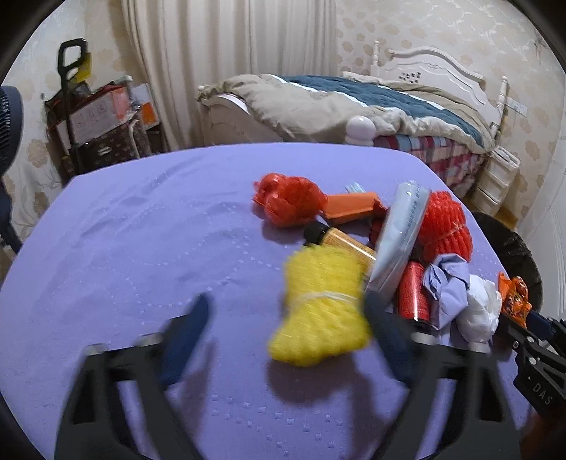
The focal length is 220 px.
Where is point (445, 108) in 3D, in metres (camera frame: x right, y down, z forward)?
(1.235, -1.002, 1.102)

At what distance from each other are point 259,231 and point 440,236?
0.16 meters

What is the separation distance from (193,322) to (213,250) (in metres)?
0.10

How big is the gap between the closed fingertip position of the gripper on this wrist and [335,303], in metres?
0.04

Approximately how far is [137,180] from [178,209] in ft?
0.46

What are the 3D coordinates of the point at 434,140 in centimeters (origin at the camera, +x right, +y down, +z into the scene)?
(54.3, -35.3, 59.1)

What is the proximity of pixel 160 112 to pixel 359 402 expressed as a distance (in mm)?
1951

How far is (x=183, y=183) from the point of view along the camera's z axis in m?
0.26

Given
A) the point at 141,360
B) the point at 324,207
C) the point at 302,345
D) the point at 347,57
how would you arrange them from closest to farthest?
1. the point at 141,360
2. the point at 302,345
3. the point at 324,207
4. the point at 347,57

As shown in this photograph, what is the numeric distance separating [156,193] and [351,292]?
10.46 inches

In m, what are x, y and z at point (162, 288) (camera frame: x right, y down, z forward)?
(-0.099, 0.040, 0.151)

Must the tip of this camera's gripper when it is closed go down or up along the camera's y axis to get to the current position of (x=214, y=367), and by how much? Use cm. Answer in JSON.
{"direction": "down", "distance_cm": 4.5}

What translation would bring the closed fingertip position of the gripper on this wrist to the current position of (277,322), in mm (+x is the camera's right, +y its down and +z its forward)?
(-5, 21, 6)

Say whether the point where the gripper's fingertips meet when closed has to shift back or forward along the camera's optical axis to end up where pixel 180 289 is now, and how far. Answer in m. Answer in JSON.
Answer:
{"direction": "forward", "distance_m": 0.021}

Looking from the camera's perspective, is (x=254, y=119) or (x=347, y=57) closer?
(x=254, y=119)

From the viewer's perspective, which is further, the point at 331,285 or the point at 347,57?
the point at 347,57

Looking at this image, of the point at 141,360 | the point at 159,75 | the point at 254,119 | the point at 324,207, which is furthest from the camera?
the point at 159,75

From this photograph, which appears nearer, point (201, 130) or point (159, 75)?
point (159, 75)

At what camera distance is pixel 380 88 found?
117.5cm

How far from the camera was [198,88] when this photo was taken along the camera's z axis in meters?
1.26

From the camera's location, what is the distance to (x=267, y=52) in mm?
1441

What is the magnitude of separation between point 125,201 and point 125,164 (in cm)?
18.2

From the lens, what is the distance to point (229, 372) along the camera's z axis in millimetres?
110

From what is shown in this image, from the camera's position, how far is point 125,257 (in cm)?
17.1

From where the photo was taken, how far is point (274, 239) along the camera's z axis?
189 mm

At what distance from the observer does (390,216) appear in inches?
5.28

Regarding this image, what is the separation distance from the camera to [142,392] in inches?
1.66
